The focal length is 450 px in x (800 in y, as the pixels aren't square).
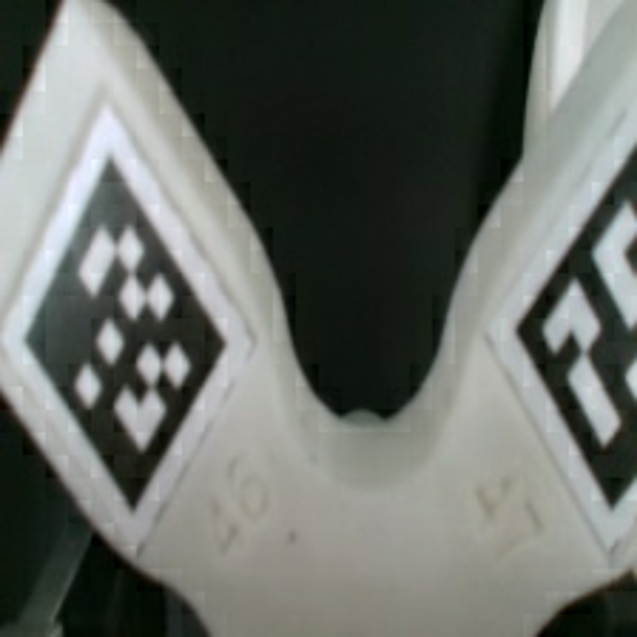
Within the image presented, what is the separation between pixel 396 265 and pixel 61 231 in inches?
3.15

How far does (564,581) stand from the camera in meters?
0.056

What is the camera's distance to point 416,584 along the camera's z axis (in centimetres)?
5.8

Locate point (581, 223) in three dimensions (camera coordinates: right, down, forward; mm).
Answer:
(29, -6, 51)

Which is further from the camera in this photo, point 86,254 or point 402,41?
point 402,41

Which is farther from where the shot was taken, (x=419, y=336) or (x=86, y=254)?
(x=419, y=336)

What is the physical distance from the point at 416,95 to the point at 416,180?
0.014m

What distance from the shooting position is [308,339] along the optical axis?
0.114m

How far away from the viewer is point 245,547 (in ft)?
0.195

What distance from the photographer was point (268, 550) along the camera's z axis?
5.9 cm

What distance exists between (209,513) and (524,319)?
0.041 m

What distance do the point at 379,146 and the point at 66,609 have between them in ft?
0.301

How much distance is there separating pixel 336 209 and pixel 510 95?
0.050m

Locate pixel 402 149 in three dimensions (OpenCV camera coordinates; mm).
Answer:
(21, -25, 121)

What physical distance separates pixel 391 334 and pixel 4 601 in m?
0.101

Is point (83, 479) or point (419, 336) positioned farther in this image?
point (419, 336)

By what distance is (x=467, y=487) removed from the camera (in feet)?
0.181

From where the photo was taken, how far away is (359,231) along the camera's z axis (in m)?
0.118

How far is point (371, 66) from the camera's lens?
0.413ft

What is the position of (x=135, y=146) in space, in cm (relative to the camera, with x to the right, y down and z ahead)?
(-2.2, -1.1, 5.2)

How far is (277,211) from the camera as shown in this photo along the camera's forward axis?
0.396 ft
